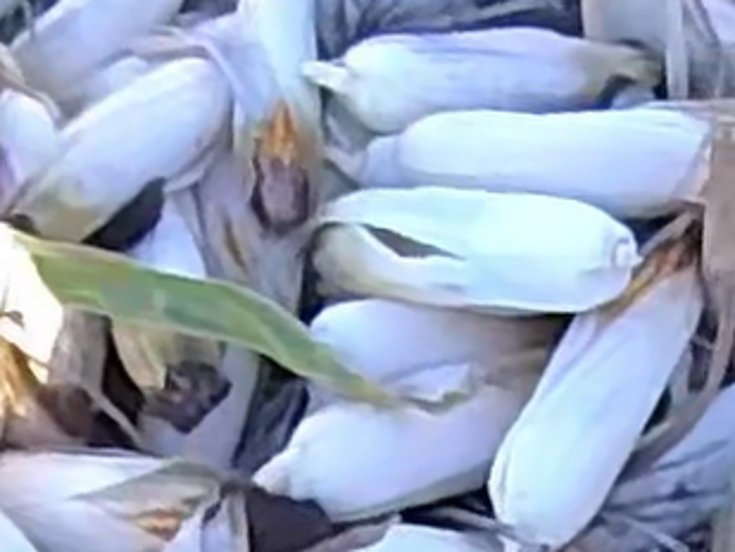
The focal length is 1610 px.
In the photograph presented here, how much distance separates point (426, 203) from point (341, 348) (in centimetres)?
9.5

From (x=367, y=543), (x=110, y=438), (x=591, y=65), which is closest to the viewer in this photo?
(x=367, y=543)

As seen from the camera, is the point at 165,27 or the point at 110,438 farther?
the point at 165,27

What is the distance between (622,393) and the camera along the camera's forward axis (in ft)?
2.726

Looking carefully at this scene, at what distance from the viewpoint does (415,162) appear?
3.027 ft

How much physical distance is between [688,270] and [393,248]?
0.159m

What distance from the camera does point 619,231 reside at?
0.842 m

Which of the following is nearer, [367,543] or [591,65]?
[367,543]

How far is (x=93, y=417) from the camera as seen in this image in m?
0.879

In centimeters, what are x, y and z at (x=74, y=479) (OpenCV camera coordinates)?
(-15.1, 10.5, 85.2)

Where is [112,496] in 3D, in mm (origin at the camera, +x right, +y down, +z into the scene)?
(-129, 112, 835)

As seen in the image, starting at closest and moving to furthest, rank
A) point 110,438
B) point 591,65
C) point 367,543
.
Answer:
point 367,543, point 110,438, point 591,65

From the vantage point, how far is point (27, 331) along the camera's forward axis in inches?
34.64

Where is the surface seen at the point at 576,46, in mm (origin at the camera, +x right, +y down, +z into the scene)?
(133, -146, 1012)

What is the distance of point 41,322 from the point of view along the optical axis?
872 mm

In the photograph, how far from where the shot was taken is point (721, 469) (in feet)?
2.656

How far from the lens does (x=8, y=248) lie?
85.3 centimetres

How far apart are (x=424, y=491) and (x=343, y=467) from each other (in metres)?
0.043

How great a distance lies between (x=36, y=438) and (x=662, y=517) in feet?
1.097

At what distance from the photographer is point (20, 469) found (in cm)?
85.4

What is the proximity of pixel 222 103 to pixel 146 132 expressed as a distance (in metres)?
0.066

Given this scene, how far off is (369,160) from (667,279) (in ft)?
0.666

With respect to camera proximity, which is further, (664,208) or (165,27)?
(165,27)
